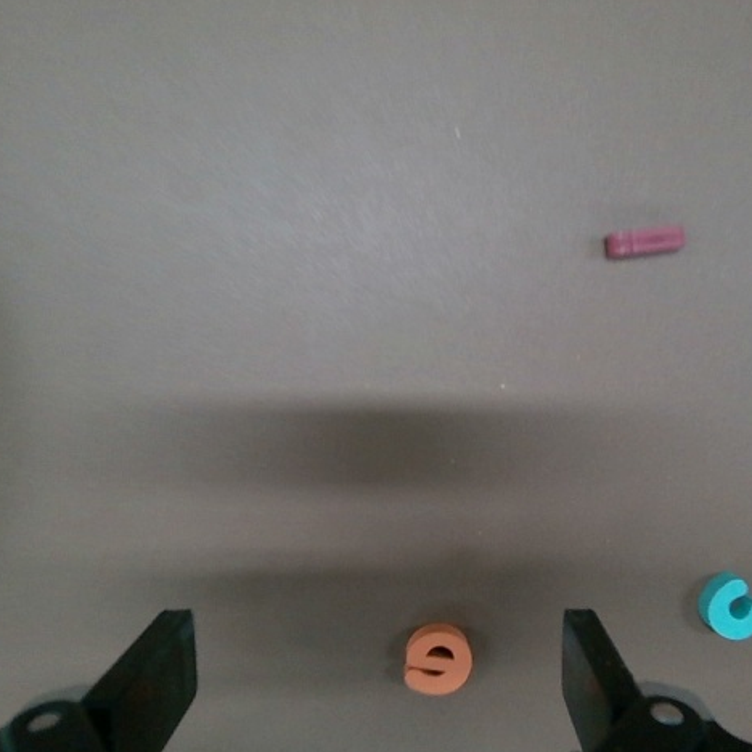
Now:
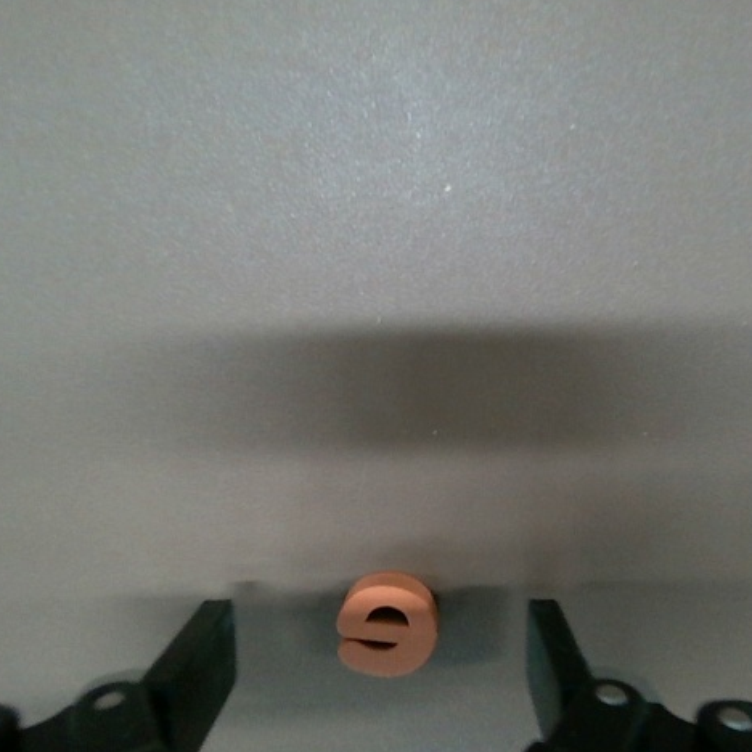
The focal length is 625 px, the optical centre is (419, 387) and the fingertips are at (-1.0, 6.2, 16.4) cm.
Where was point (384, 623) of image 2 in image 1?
[438, 657]
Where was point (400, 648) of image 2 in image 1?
[447, 674]
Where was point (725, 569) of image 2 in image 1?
[652, 629]
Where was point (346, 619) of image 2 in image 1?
[411, 653]
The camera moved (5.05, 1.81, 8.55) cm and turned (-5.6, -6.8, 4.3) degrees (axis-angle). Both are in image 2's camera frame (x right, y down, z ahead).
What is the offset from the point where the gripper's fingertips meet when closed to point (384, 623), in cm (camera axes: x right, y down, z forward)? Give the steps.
Same point in image 1: (438, 657)
Lens distortion: small
With the camera's turn undone = (438, 657) rotated by (5.6, 6.8, -4.3) degrees = (528, 585)
Shift in x = 528 − 384 = 144 px
Pixels from centre = 528 − 419 = 109 px
Depth = (focal length × move right − pixels from centre × move ahead) ÷ shift = (625 × 5.05 − 109 × 8.55) ÷ 144 = (3156.25 − 931.95) ÷ 144 = 2224.3 ÷ 144 = 15.4 cm
Right of the camera = (x − centre x) × depth ÷ focal length = (384 − 419) × 15.4 ÷ 625 = -0.9 cm
Down from the camera = (y − centre y) × depth ÷ focal length = (623 − 387) × 15.4 ÷ 625 = 5.8 cm
Offset = (right, down, depth) − fingertips = (-0.9, 5.8, 15.4) − (-1.0, 6.2, 16.4) = (0.1, -0.4, -1.0) cm
Between the fingers? yes
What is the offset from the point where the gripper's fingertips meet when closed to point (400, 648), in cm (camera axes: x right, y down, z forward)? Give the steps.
Same point in image 1: (447, 674)
Lens distortion: small
With the camera's turn undone = (447, 674) rotated by (5.6, 6.8, -4.3) degrees = (538, 601)
Shift in x = 538 − 400 = 138 px
Pixels from centre = 538 − 419 = 119 px
Depth = (focal length × move right − pixels from centre × move ahead) ÷ shift = (625 × 5.05 − 119 × 8.55) ÷ 138 = (3156.25 − 1017.45) ÷ 138 = 2138.8 ÷ 138 = 15.5 cm
Right of the camera = (x − centre x) × depth ÷ focal length = (400 − 419) × 15.5 ÷ 625 = -0.5 cm
Down from the camera = (y − centre y) × depth ÷ focal length = (648 − 387) × 15.5 ÷ 625 = 6.5 cm
Offset = (right, down, depth) − fingertips = (-0.5, 6.5, 15.5) − (-1.0, 6.2, 16.4) = (0.5, 0.3, -0.9) cm
Between the fingers? yes
